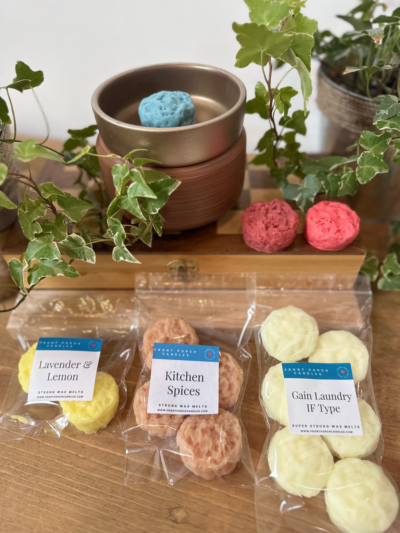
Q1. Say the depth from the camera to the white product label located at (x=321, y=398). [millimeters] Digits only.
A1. 360

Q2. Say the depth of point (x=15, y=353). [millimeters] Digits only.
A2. 422

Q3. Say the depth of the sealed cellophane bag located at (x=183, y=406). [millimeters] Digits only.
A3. 359

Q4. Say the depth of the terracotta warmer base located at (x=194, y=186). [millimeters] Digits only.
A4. 367

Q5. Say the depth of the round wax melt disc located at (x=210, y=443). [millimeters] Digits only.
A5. 340

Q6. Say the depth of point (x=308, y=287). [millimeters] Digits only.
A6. 445

